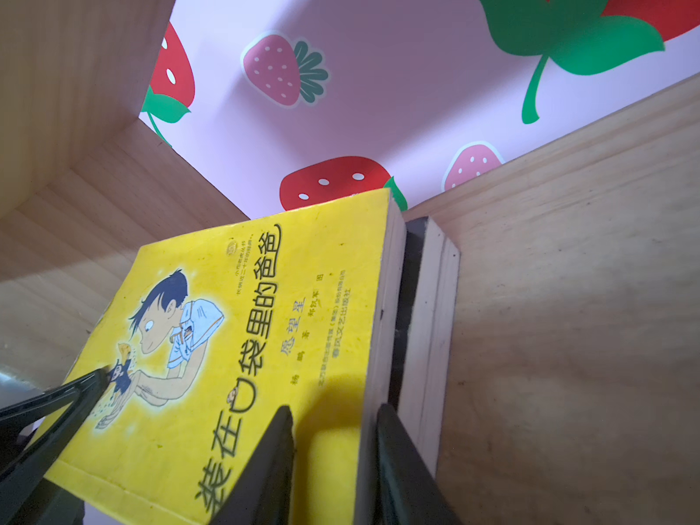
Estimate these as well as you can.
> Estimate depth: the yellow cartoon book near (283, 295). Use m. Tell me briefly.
0.119 metres or so.
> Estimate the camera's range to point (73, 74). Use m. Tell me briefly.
0.151 metres, roughly.
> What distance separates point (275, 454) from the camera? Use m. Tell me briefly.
Estimated at 0.072 metres.
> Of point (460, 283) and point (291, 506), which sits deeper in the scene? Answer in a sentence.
Point (460, 283) is the more distant one.
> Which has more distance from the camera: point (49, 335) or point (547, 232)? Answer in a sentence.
I think point (49, 335).
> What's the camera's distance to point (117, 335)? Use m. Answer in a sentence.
That's 0.180 metres.
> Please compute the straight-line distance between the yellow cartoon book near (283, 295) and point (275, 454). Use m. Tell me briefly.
Looks like 0.057 metres.
